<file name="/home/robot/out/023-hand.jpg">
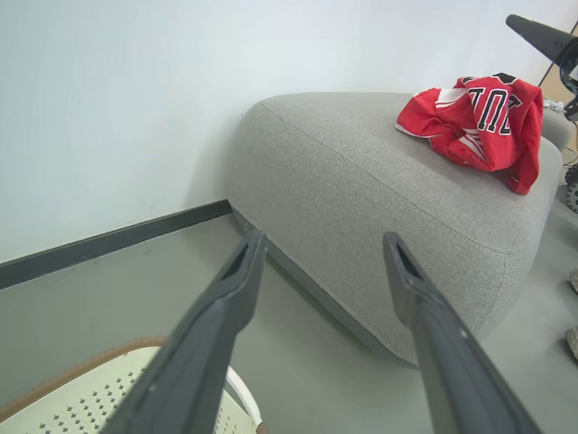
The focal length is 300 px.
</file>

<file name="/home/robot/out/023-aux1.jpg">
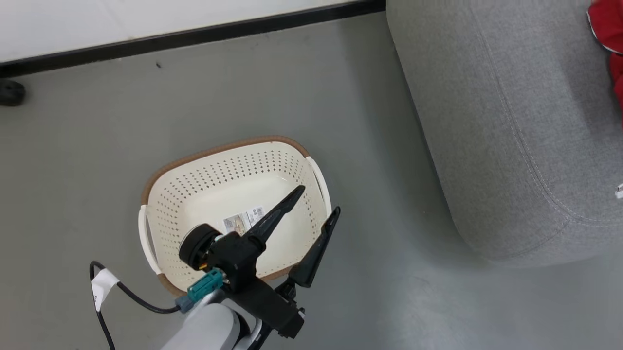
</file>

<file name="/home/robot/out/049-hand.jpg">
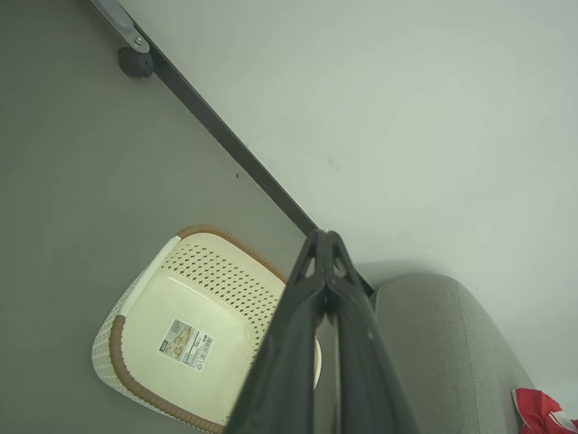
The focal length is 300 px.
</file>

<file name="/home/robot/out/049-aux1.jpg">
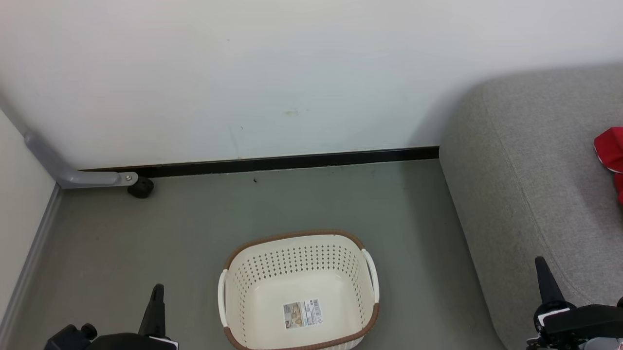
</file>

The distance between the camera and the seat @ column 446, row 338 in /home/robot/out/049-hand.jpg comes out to 57cm.
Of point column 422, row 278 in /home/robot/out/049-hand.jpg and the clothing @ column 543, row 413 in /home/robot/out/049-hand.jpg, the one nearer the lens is the clothing @ column 543, row 413 in /home/robot/out/049-hand.jpg.
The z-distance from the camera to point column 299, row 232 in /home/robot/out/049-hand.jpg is 80cm.
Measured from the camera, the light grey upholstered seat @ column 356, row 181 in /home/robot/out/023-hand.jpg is 41cm away.
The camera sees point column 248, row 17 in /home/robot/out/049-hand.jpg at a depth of 55cm.
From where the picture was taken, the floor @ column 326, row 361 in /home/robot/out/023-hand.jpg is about 51cm away.
